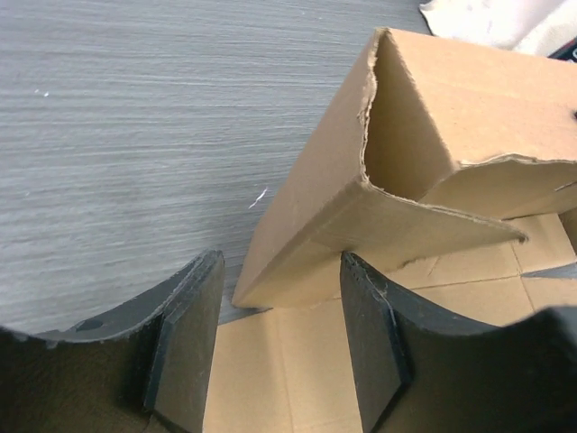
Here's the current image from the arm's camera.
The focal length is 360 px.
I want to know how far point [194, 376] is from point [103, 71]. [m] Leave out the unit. 0.273
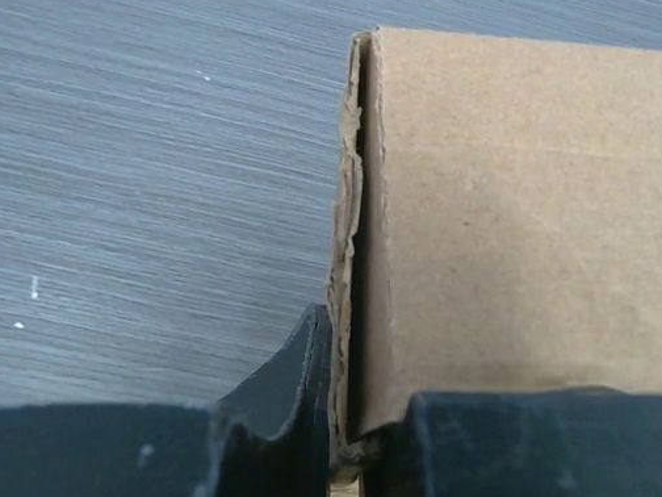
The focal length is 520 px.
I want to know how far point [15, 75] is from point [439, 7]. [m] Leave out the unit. 0.265
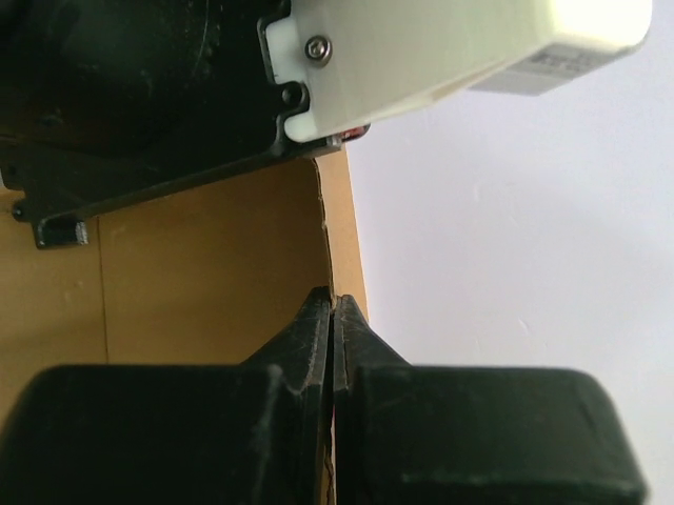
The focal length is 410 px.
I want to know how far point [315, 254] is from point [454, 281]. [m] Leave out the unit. 0.399
